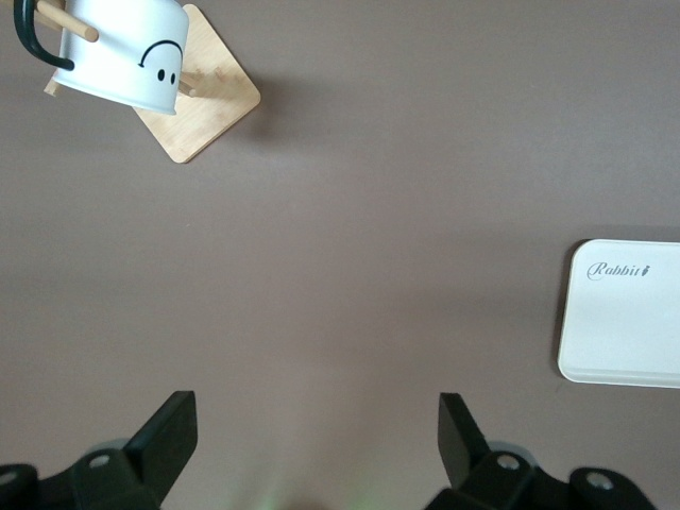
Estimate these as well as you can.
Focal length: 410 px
Would a move to the left bring the gripper in line with the black loop handle at (32, 45)? (yes/no)
Answer: Yes.
After going 10 inches forward, am I still short of the black loop handle at (32, 45)? (yes/no)
Answer: No.
Is it an upward or downward move in the gripper's image to point at the black loop handle at (32, 45)?
Answer: up
